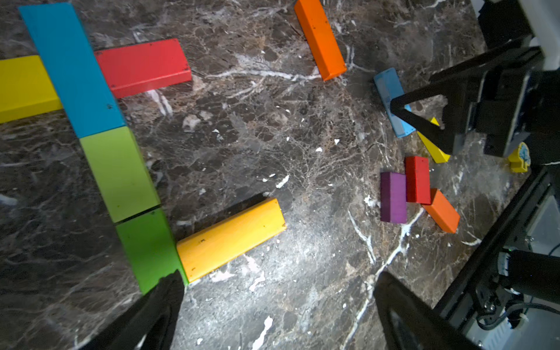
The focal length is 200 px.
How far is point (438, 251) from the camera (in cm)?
28.7
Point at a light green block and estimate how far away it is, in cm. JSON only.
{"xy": [111, 150], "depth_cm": 14.1}
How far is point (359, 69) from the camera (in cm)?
26.5
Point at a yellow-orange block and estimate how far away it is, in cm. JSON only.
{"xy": [325, 52], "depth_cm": 22.6}
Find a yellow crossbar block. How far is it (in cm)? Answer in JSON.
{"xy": [214, 246], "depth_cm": 15.9}
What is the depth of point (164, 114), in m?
0.170
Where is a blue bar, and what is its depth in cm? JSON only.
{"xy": [53, 23], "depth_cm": 13.5}
